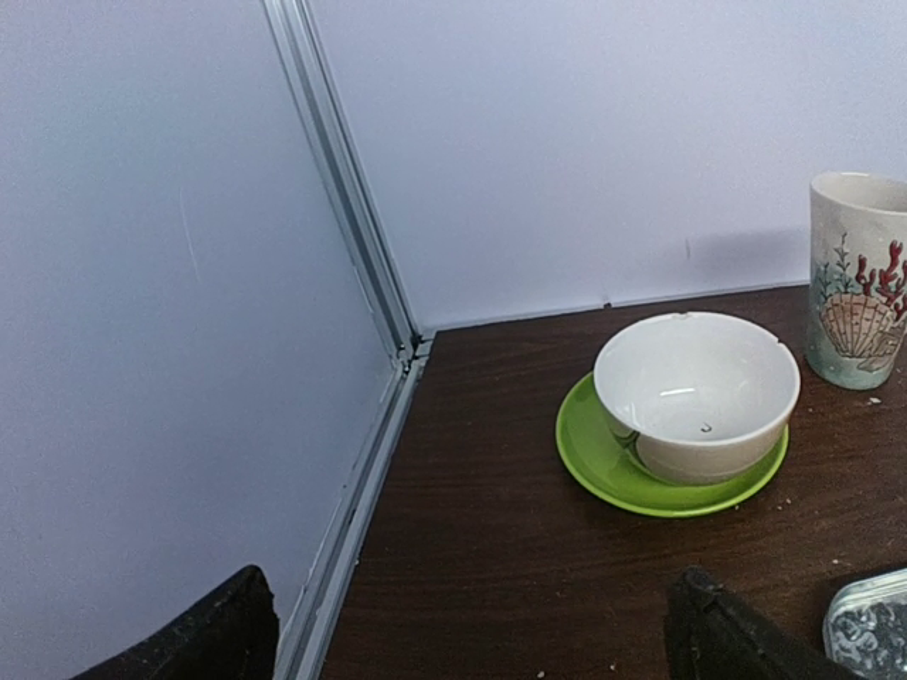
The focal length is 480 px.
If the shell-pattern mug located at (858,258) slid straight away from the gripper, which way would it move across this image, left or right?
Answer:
right
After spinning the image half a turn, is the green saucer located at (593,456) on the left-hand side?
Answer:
yes
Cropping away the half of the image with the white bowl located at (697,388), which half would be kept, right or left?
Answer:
left
